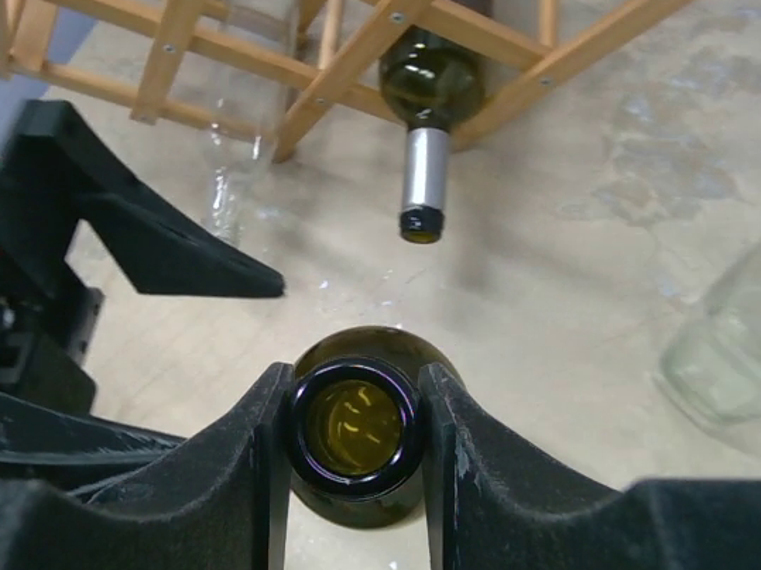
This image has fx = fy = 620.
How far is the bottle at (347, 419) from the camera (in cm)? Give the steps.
True size ≈ 2.9 cm
Opposite edges: (291, 403), (425, 443)
Size in pixels = sqrt((425 - 291)^2 + (443 - 403)^2) = 140 px
Depth = focal length * true size / size in pixels = 620 * 2.9 / 140 = 12.8 cm
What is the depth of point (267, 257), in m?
0.509
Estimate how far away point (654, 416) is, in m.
0.387
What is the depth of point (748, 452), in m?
0.366
